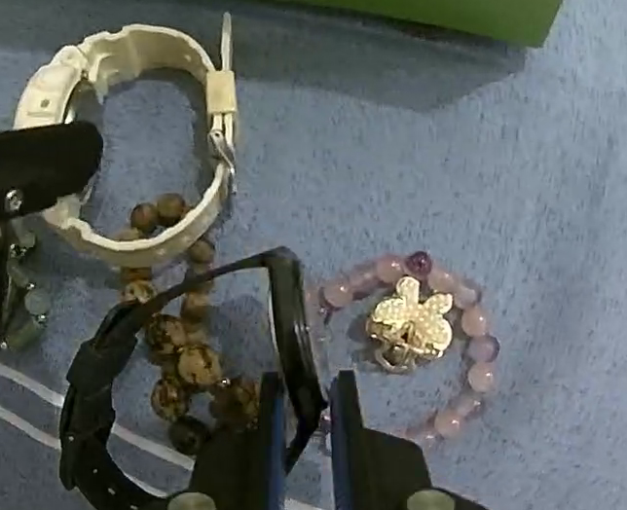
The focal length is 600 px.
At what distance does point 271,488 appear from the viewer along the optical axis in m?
0.088

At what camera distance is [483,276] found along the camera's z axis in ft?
0.518

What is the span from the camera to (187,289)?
15.6 cm

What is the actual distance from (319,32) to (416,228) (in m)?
0.066

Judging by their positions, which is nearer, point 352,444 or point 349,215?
point 352,444

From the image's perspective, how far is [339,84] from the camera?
0.558ft

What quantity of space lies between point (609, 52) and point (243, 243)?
127 millimetres

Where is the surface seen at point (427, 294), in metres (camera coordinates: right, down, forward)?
(0.030, 0.011, 0.158)

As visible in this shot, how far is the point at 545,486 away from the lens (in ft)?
0.482

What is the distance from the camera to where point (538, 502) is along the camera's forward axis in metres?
0.146

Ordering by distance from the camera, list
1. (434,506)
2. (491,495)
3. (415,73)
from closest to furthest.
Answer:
(434,506)
(491,495)
(415,73)

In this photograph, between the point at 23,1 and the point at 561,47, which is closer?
the point at 561,47

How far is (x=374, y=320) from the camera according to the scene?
147 mm

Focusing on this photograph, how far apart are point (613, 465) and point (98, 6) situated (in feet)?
0.711

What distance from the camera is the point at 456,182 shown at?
16.2cm

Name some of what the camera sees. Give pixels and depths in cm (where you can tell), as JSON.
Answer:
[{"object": "silver flower brooch", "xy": [408, 325], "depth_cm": 14.7}, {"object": "brown bead bracelet", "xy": [184, 344]}, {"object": "pink bead bracelet", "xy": [477, 369]}, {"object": "black watch", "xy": [297, 325]}, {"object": "white watch", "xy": [126, 130], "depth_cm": 17.5}]

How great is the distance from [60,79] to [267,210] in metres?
0.068

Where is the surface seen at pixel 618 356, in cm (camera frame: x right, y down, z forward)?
(8.5, 2.9, 15.0)
